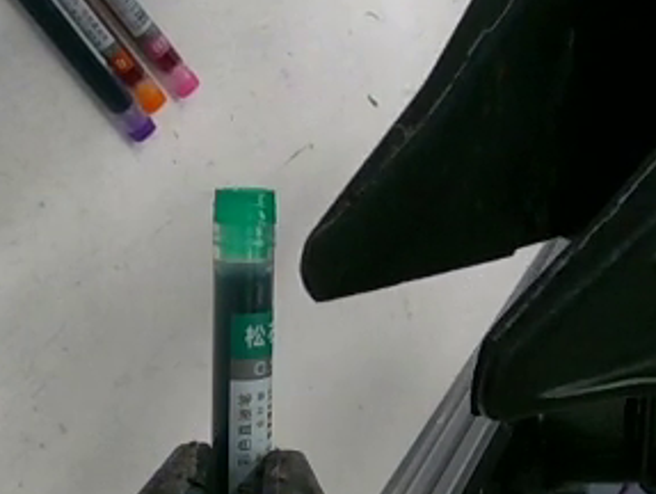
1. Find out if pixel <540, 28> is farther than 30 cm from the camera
no
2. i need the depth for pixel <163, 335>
~32.1 cm
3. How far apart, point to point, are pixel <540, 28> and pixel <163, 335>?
~18.7 cm
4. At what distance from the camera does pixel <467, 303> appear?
~51.1 cm
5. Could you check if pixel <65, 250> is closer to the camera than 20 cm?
no
